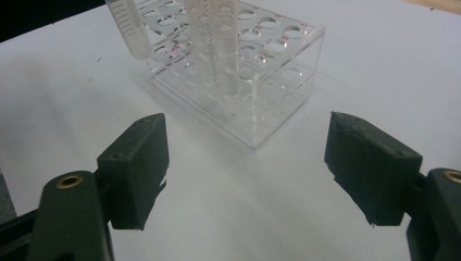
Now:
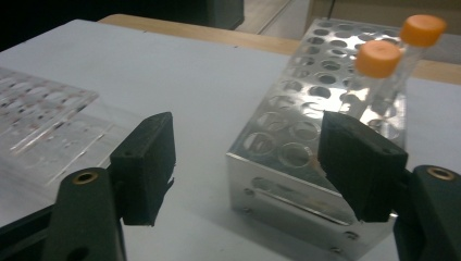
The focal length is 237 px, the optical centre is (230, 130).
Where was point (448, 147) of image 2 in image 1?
out of view
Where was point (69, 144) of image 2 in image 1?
[265, 83]
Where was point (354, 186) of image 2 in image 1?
on the gripper
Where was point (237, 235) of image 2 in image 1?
out of view
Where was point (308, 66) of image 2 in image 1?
out of view
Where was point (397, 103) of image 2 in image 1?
out of view
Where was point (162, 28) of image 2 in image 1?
out of view
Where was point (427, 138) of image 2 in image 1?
out of view
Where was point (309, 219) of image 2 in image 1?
out of view
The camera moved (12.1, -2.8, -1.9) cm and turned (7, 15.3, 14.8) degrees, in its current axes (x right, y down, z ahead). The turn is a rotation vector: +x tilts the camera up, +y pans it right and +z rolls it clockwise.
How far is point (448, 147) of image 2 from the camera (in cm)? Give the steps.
Same point in image 1: out of view, so can't triangulate
Estimated depth ≈ 24.0 cm
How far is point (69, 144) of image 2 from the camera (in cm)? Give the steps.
Same point in image 1: (265, 83)
Lens distortion: small
With the camera's turn undone = (265, 83) rotated by (-7, -15.3, -14.8) degrees = (193, 113)
Disparity in x = 193 - 69 = 124 px
Pixels from centre = 193 - 230 = -37 px
Depth = (focal length · move right - pixels from centre · move ahead) / disparity = (237 · 12.1 - (-37) · (-1.9)) / 124 = (2867.7 - 70.3) / 124 = 2797.4 / 124 = 22.6 cm
